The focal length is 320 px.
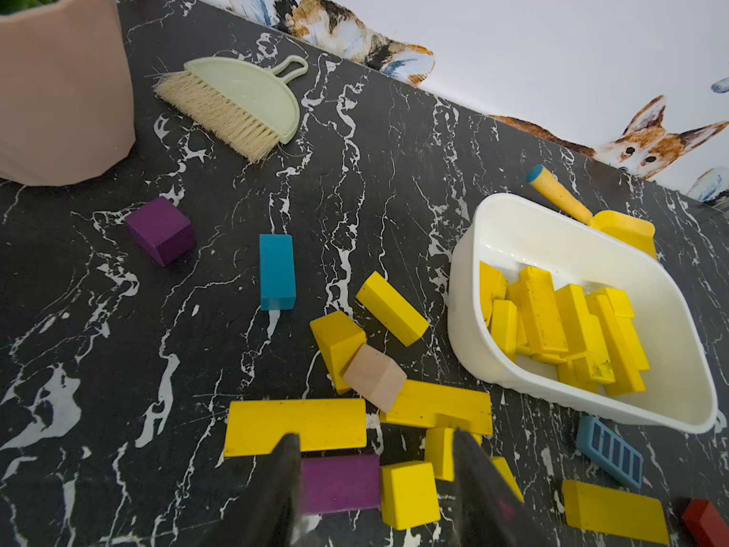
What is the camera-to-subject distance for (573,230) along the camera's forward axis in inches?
11.99

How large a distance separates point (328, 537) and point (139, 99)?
0.367m

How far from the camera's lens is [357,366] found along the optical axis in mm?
227

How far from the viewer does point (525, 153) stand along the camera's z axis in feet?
1.457

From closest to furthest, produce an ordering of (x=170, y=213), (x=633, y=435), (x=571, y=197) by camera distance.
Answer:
(x=170, y=213)
(x=633, y=435)
(x=571, y=197)

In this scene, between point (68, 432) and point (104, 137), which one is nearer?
point (68, 432)

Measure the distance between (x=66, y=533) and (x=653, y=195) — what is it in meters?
0.753

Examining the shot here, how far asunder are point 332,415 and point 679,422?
0.883 feet

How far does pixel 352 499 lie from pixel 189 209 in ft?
0.777

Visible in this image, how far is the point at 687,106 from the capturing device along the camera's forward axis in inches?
17.55

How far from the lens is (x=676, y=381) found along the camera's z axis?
0.914 ft

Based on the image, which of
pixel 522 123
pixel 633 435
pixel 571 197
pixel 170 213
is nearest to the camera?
pixel 170 213

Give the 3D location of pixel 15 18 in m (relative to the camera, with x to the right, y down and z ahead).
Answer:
(-0.161, -0.111, 0.153)

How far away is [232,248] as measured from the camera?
0.266m

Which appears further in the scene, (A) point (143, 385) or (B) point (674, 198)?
(B) point (674, 198)

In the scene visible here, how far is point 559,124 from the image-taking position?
0.489 meters

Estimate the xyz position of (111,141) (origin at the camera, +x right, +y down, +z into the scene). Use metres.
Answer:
(-0.186, -0.092, 0.243)

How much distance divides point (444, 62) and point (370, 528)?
50.2 centimetres

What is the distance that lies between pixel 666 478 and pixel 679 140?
48.5cm

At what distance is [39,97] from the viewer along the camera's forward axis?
0.184 metres

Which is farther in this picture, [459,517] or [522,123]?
[522,123]

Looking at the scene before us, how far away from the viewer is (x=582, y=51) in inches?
16.02

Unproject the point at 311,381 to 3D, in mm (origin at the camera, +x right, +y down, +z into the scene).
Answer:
(-39, 74, 241)
